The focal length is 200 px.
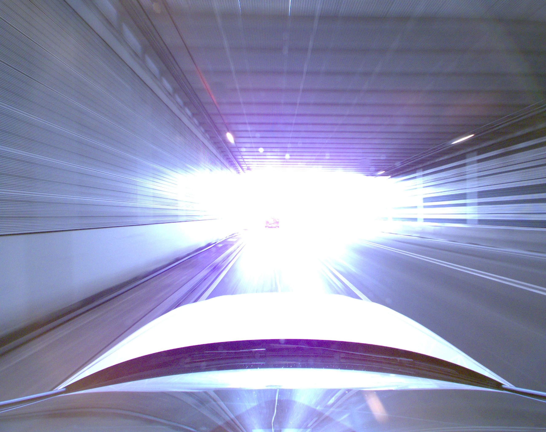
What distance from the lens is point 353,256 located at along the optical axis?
7.45m

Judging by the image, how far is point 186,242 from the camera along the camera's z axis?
7372 millimetres

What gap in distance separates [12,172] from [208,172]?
25.5 feet

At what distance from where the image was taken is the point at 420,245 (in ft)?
32.1

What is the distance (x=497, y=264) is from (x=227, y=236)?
41.1 feet

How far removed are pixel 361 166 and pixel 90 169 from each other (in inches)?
663

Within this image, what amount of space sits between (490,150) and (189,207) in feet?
48.8

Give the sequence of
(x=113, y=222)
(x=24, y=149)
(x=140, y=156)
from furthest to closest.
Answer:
(x=140, y=156) > (x=113, y=222) > (x=24, y=149)

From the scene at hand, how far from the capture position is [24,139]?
2.63 metres

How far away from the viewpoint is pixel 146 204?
16.8ft

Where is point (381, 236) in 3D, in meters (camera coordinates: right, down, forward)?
(7.19, 1.47, 14.00)

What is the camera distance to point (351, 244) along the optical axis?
34.6 ft

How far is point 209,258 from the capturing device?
725cm

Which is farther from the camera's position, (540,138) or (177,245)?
(540,138)

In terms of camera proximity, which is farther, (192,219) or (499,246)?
(499,246)

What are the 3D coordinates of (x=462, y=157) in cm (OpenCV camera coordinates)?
(1100, -336, 1207)

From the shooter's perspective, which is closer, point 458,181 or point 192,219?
point 192,219

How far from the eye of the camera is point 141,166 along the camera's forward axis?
16.0 feet

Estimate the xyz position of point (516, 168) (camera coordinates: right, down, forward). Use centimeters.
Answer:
(1103, -210, 940)

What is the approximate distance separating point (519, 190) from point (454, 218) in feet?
11.9

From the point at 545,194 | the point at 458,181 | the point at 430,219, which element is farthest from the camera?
the point at 430,219

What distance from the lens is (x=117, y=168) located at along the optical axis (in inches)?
163

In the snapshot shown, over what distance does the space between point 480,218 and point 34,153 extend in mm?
16619
